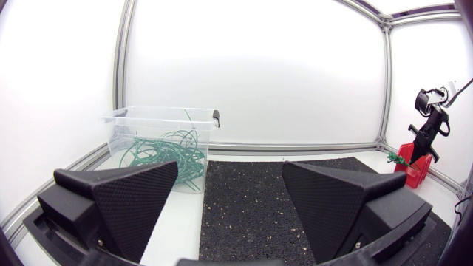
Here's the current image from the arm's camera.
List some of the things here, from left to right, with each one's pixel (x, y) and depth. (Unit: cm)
clear plastic bin: [137, 135], 30.9 cm
black speckled mat: [249, 213], 29.0 cm

